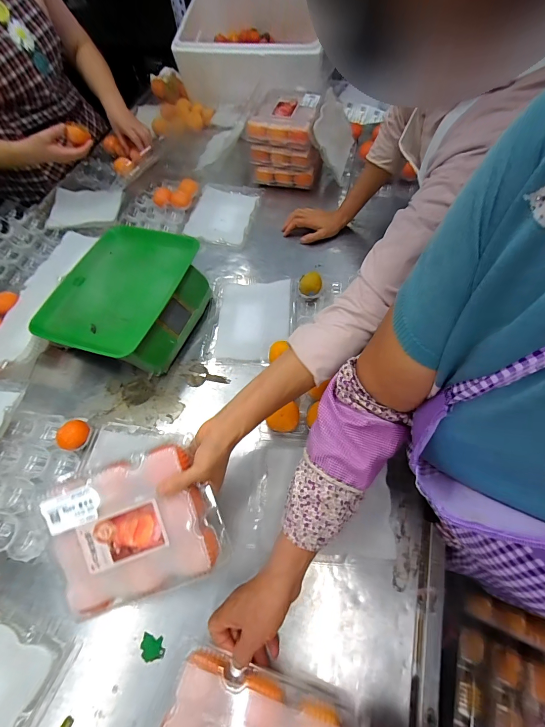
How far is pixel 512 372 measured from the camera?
0.634ft

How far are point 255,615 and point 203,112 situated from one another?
4.524ft

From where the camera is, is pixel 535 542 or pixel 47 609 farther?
pixel 47 609

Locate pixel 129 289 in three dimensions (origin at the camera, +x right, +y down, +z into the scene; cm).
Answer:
(-28.3, -14.8, 64.2)

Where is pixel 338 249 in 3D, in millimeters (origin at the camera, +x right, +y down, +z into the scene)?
(159, -279, 784)

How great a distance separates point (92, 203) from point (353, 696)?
1.255 m

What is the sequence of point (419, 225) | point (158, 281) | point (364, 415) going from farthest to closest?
1. point (158, 281)
2. point (419, 225)
3. point (364, 415)

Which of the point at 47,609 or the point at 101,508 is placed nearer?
the point at 101,508

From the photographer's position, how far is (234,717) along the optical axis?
1.136 ft

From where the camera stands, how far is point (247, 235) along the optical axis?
83.2 centimetres

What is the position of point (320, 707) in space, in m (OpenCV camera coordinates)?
(0.054, 0.389, 0.362)

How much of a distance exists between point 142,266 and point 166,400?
0.928 ft

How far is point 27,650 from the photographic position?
0.422m

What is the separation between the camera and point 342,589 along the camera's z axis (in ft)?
1.460

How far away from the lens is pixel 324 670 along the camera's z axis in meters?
0.408

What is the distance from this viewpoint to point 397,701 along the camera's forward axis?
385mm

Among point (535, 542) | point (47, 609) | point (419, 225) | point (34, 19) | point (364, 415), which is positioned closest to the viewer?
point (535, 542)

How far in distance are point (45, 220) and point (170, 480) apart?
88.9cm

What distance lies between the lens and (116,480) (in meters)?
0.392

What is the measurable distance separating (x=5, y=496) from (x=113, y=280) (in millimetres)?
421

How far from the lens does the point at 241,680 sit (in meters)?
0.371

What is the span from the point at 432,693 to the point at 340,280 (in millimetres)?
667

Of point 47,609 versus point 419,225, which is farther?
point 47,609
